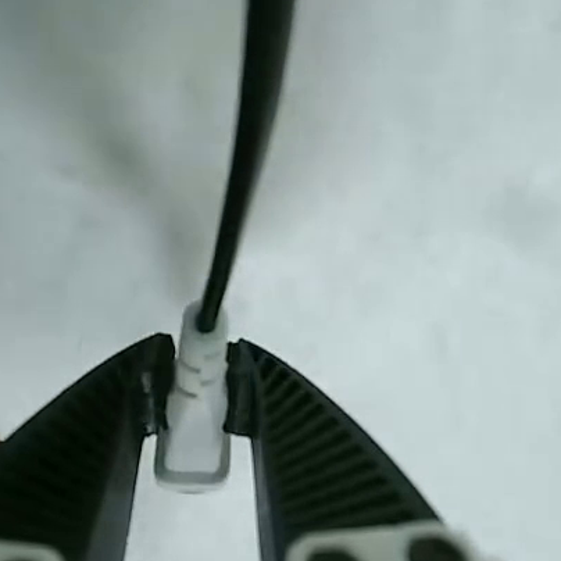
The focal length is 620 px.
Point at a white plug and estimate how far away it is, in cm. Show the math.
Position in the image: (192, 463)
Opposite edges: (188, 492), (207, 333)
Size in pixels = √((207 − 188)² + (492 − 333)²) = 160 px
Real size ≈ 3.4 cm
Distance = focal length × real size ÷ size in pixels = 620 × 3.4 ÷ 160 = 13.2 cm
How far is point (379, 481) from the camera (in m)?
0.092
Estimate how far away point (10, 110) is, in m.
0.131
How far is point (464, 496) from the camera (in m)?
0.173
